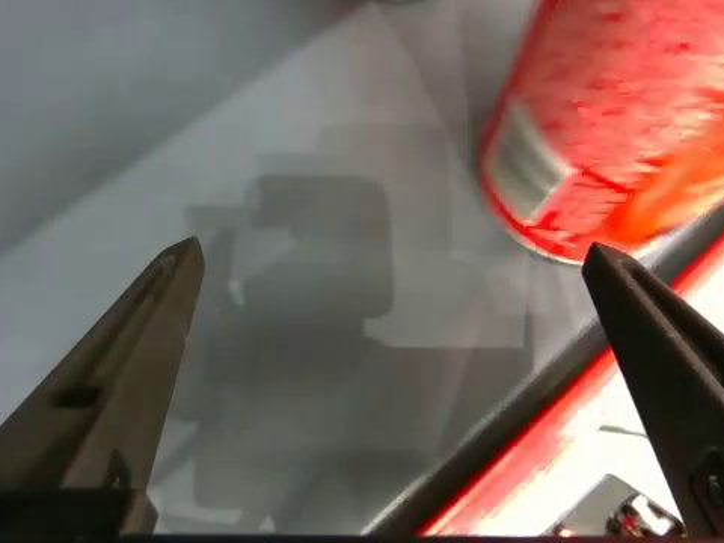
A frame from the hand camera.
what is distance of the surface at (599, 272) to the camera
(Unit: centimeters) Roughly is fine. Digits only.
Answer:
12
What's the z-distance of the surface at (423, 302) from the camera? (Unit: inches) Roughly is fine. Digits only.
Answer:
6
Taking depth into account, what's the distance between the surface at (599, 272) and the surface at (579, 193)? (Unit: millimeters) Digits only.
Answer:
21
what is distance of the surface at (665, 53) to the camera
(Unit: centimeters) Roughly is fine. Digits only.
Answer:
9
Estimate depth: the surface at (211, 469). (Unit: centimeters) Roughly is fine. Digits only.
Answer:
14
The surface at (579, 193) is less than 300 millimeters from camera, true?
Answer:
Yes
